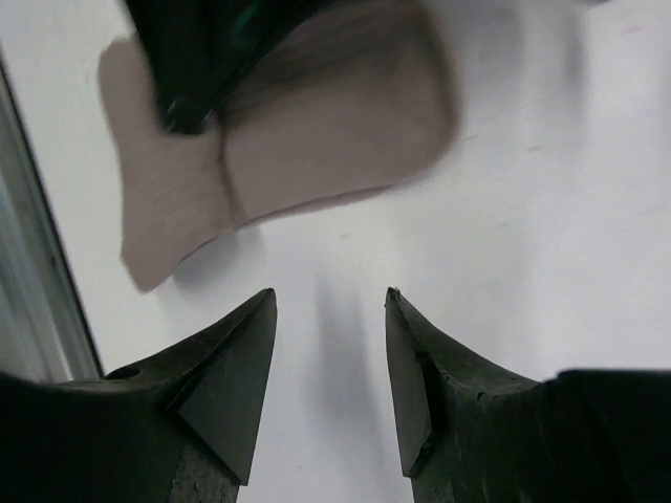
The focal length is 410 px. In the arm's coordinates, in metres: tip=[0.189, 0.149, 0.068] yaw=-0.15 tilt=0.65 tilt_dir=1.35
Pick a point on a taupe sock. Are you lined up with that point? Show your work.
Taupe sock: pixel (304, 147)
Spot straight below the gripper: (327, 257)
Offset right in the picture ≈ -0.010 m
Offset up in the picture ≈ 0.055 m
Picture right, in the arm's axes = (cos(yaw), sin(yaw)) = (cos(-0.15), sin(-0.15)) = (0.989, -0.149)
Picture up, in the arm's axes = (-sin(yaw), cos(yaw)) = (0.149, 0.989)
Move = offset right * picture right + offset up * picture up = -0.010 * (0.989, -0.149) + 0.055 * (0.149, 0.989) = (-0.002, 0.056) m
Goal = tip + move = (0.189, 0.149) + (-0.002, 0.056) = (0.187, 0.205) m
Distance to move = sqrt((-0.002)^2 + 0.056^2) = 0.056 m
Lined up (within 0.02 m)? 0.056 >= 0.02, so no
